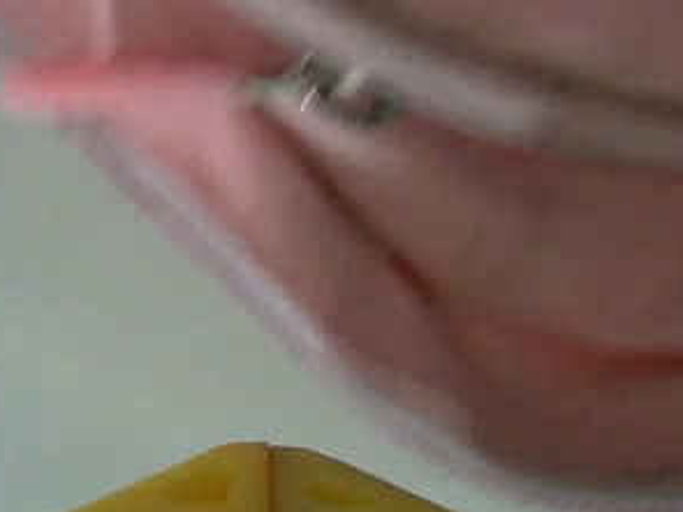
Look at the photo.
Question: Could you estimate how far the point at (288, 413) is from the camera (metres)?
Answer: roughly 0.181m

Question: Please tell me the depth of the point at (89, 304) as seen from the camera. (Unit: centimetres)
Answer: roughly 18.2cm

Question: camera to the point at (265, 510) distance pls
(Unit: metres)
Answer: roughly 0.078m

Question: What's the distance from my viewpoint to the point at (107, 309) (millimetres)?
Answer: roughly 181mm

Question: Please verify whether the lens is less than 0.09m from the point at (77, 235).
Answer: nope

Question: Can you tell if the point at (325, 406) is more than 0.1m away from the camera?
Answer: yep

